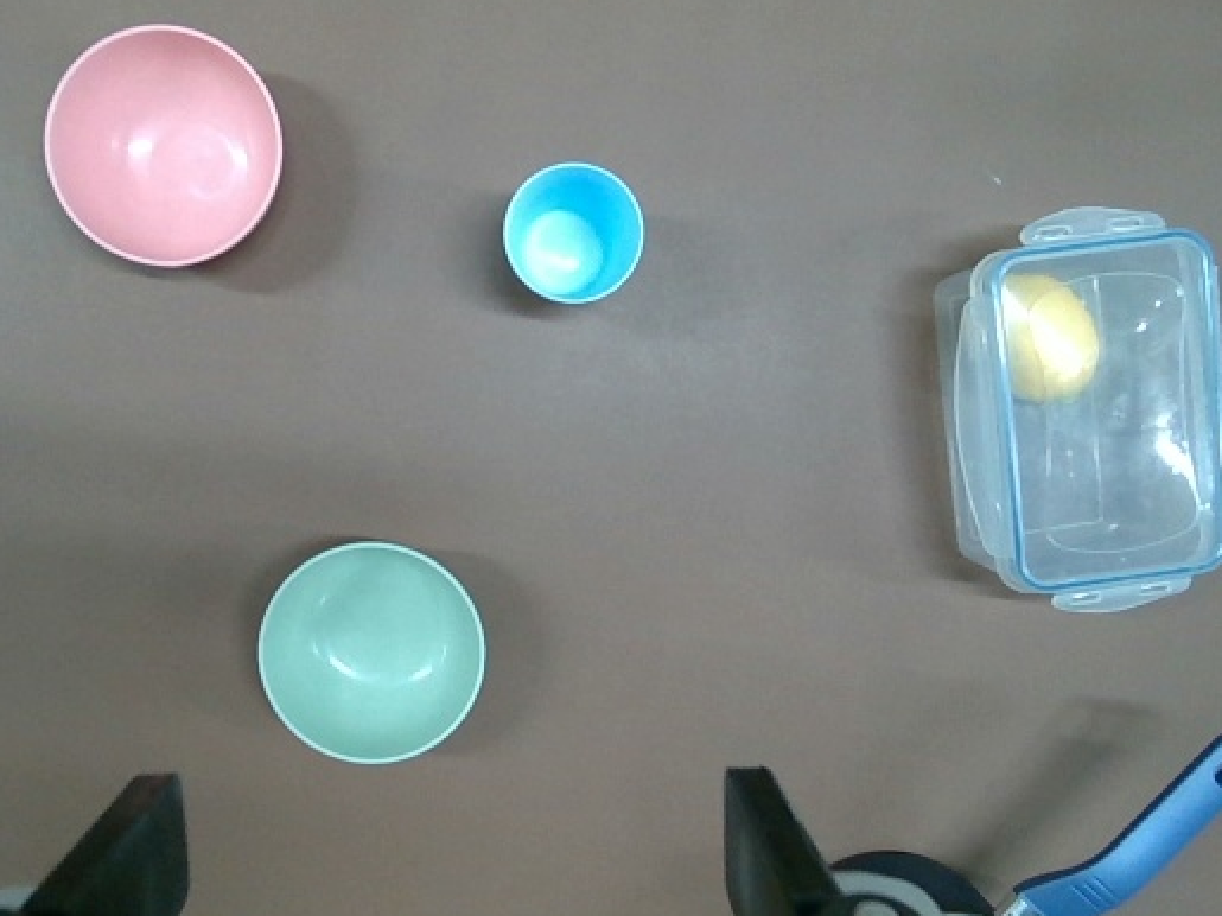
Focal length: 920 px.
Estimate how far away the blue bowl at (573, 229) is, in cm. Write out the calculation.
Physical size: about 8.4 cm
Opposite edges: (573, 162), (573, 302)
Apparent size = 302 - 162 = 140 px
Distance = focal length * physical size / apparent size = 920 * 8.4 / 140 = 55.2 cm
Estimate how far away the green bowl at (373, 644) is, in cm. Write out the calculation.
Physical size: about 13.9 cm
Opposite edges: (259, 652), (485, 652)
Apparent size = 485 - 259 = 226 px
Distance = focal length * physical size / apparent size = 920 * 13.9 / 226 = 56.6 cm
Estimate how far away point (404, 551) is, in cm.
55.6
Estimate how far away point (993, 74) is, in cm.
57.9
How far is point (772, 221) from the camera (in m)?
0.58
